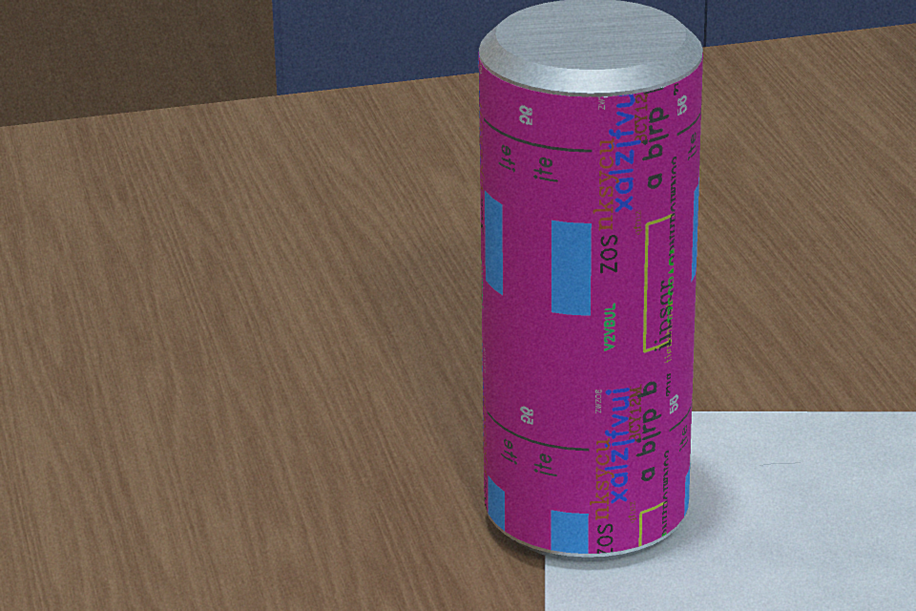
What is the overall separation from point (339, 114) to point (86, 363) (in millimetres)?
191

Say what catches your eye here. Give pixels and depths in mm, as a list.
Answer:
- can (589, 274): 607 mm

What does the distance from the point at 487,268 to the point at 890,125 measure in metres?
0.305

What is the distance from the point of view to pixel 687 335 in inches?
24.86

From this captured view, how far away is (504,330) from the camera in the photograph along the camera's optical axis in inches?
24.63

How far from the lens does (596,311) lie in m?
0.611

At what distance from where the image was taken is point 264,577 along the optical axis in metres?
0.649

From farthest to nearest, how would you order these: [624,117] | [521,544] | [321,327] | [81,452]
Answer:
1. [321,327]
2. [81,452]
3. [521,544]
4. [624,117]

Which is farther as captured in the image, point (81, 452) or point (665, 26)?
point (81, 452)

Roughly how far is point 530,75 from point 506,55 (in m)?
0.010

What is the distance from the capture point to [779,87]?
3.024ft

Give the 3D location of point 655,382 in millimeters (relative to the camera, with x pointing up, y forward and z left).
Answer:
(-19, 626, -48)

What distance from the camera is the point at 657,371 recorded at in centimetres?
62.5

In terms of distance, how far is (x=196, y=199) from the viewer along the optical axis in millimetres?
846

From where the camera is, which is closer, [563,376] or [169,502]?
[563,376]

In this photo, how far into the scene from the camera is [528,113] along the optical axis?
59.3 cm

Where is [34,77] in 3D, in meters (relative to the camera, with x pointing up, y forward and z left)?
(0.236, 2.668, 0.440)

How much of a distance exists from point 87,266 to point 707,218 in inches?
7.82
